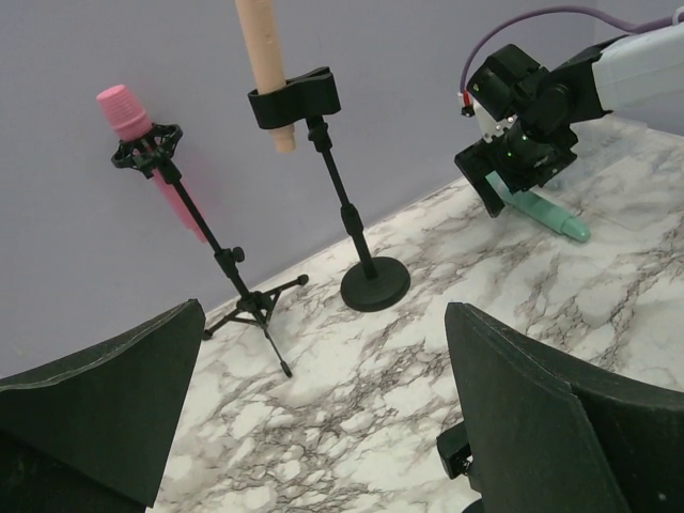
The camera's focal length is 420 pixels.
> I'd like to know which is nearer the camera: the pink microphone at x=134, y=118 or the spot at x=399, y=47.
The pink microphone at x=134, y=118
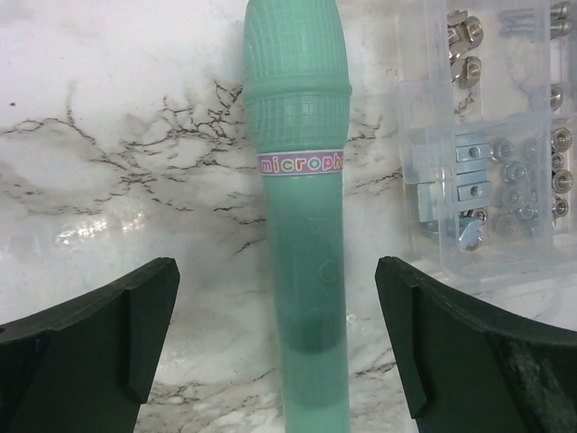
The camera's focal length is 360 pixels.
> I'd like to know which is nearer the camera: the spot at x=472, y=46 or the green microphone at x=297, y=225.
The green microphone at x=297, y=225
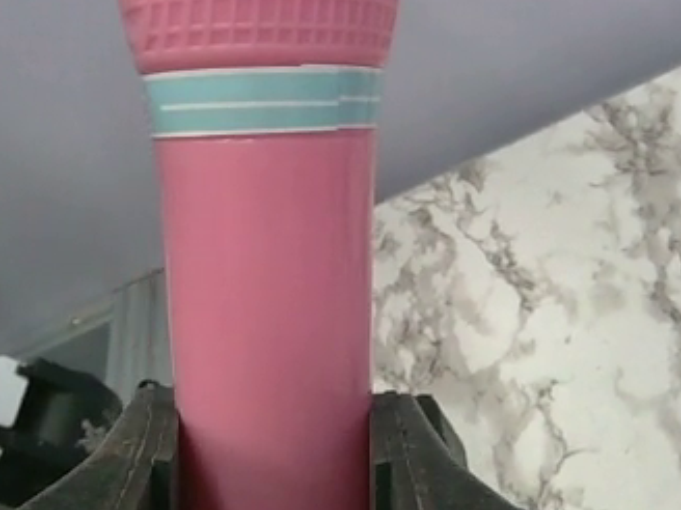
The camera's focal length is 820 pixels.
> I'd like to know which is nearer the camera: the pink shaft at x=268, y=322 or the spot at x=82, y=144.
The pink shaft at x=268, y=322
